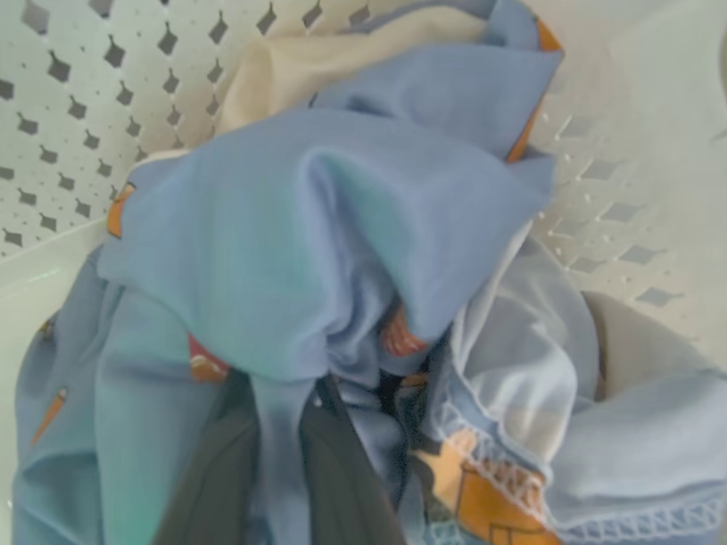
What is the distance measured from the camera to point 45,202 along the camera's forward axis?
0.11 meters

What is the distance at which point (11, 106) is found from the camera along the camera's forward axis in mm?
76

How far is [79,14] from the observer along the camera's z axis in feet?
0.22

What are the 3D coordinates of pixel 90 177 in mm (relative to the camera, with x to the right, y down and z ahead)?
(-73, -26, 109)

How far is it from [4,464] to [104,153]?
4.26 inches

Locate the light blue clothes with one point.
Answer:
(301, 230)

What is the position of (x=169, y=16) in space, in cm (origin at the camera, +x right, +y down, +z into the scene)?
(-3.7, -4.9, 7.9)

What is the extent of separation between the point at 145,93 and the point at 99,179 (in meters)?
0.03

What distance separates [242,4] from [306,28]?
0.02 metres

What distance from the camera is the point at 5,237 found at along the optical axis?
0.359ft

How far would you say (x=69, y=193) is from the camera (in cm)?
10.9

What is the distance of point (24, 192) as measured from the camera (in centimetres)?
9.9

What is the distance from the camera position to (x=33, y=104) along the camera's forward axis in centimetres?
7.8

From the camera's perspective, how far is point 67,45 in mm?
71
